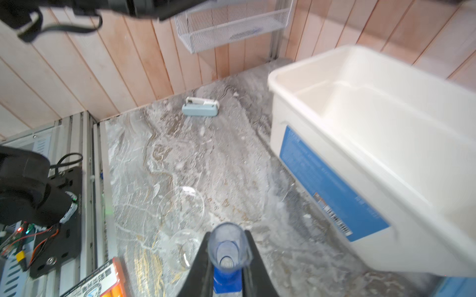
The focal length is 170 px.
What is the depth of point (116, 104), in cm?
56.9
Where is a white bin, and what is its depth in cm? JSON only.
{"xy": [374, 128], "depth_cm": 35.3}
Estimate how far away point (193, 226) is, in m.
0.313
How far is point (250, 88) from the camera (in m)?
0.561
